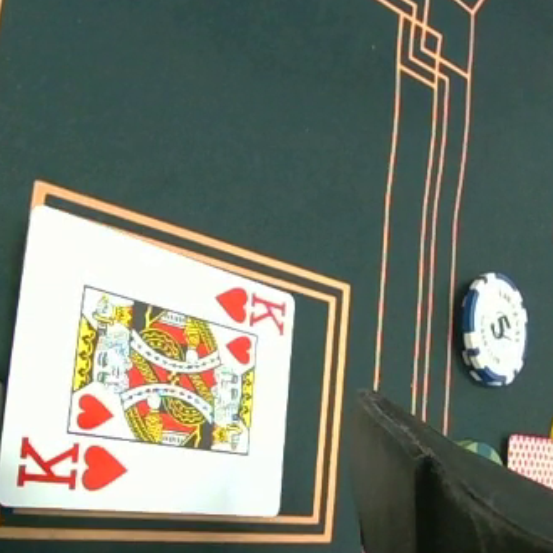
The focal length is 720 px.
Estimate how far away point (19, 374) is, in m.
0.156
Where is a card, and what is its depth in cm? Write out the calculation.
Location: (153, 337)
Opposite edges: (136, 510), (161, 247)
Size in pixels = sqrt((161 - 136)^2 + (510 - 247)^2) = 264 px
True size: about 6.5 cm
Distance from the camera = focal length * true size / size in pixels = 720 * 6.5 / 264 = 17.7 cm
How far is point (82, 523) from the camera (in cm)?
16.3
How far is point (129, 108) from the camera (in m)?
0.180
